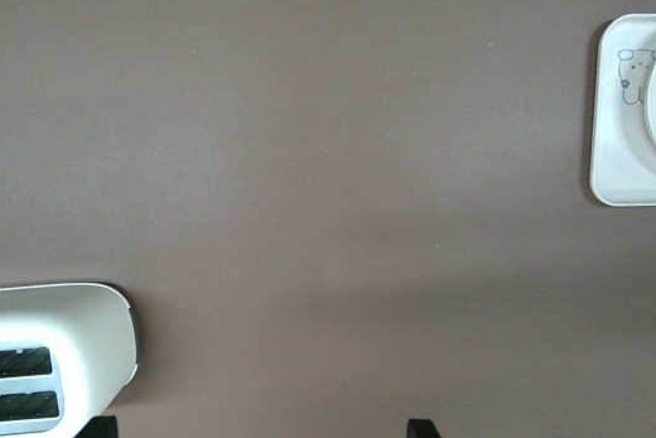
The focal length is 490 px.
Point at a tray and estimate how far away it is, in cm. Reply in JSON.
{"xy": [617, 144], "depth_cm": 58.6}
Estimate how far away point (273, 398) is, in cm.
61.6
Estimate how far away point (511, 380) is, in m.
0.626
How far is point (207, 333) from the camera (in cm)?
60.1
